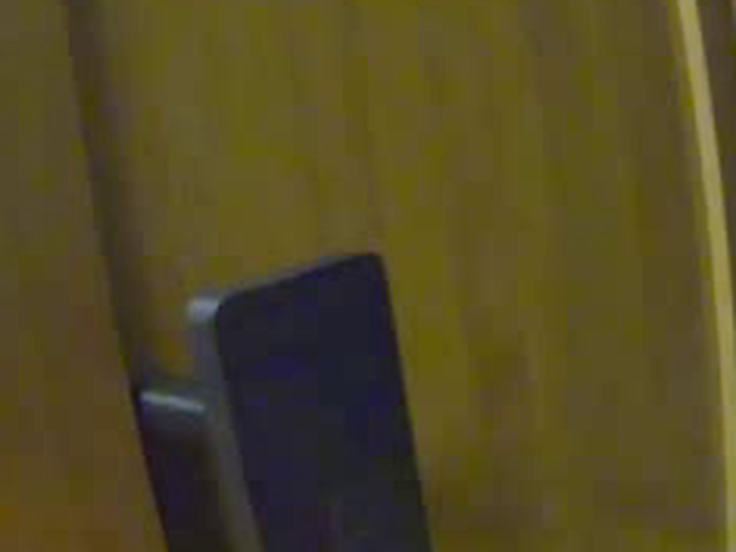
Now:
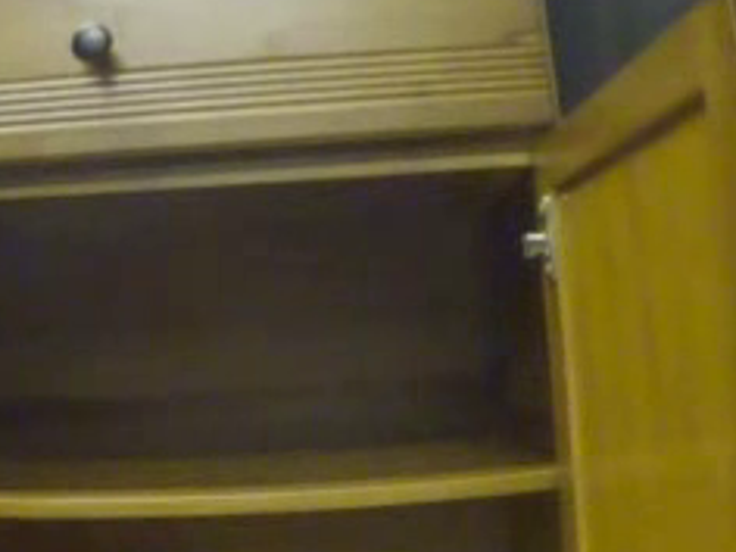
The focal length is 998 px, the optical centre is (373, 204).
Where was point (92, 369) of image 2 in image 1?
hidden
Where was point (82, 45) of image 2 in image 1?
out of view
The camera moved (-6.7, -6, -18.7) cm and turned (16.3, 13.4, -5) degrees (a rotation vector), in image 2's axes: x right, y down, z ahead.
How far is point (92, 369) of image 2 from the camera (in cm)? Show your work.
Same point in image 1: hidden, so can't triangulate
Depth by eye ≈ 77.8 cm
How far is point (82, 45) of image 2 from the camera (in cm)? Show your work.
Same point in image 1: out of view, so can't triangulate
Depth by eye ≈ 50.4 cm
